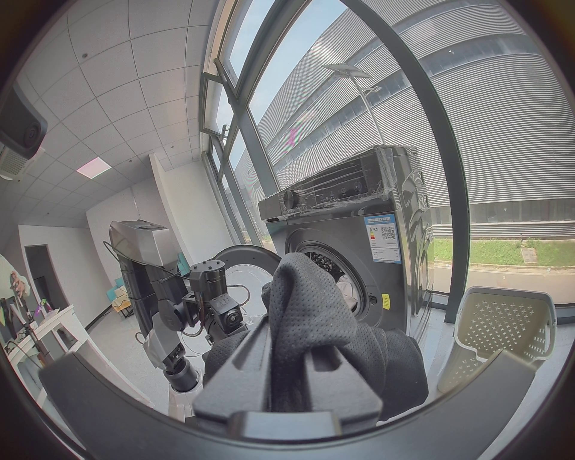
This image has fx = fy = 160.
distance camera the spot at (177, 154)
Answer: 3.39 metres.
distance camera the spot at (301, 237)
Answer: 0.55 metres.
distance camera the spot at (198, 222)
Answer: 4.05 metres.
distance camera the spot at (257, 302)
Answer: 0.69 metres.
